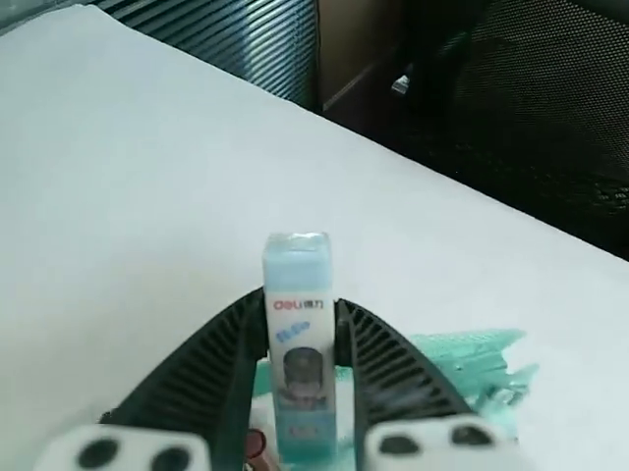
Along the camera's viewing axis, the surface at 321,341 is 0.128 m out.
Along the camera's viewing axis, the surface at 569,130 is 0.636 m out.
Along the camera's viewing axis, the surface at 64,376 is 0.330 m out.
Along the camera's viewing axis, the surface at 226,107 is 0.510 m out.
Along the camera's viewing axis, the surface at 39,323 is 0.352 m out.
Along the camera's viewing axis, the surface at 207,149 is 0.471 m out.
